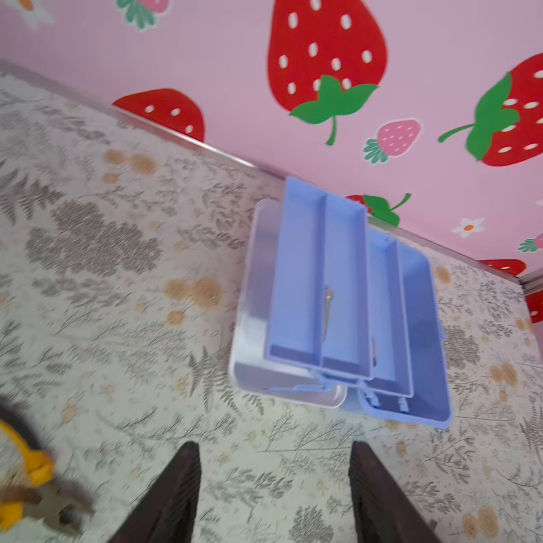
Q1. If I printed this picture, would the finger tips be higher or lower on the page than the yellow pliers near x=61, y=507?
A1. Higher.

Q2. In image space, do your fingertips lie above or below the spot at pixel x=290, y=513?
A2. Above.

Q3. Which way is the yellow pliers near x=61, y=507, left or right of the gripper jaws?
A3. Left.

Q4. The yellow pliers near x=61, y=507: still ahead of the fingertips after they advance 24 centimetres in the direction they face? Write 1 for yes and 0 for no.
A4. 0

